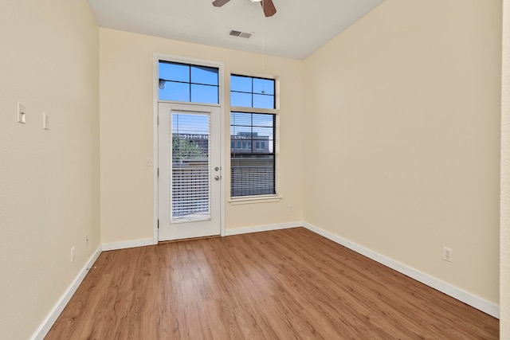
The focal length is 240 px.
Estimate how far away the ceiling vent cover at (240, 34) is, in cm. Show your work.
Opposite edges: (229, 32), (251, 36)
Physical size ≈ 32.9 cm
Size in pixels = √((251 − 229)² + (36 − 32)²) = 22 px
Distance from the camera = focal length × physical size / size in pixels = 240 × 32.9 / 22 = 358.9 cm
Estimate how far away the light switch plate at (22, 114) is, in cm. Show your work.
Opposite edges: (21, 102), (21, 123)
Physical size ≈ 12.9 cm
Size in pixels = 123 − 102 = 21 px
Distance from the camera = focal length × physical size / size in pixels = 240 × 12.9 / 21 = 147.4 cm
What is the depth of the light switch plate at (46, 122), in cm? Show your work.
Opposite edges: (45, 112), (45, 129)
Physical size ≈ 12.8 cm
Size in pixels = 129 − 112 = 17 px
Distance from the camera = focal length × physical size / size in pixels = 240 × 12.8 / 17 = 180.7 cm
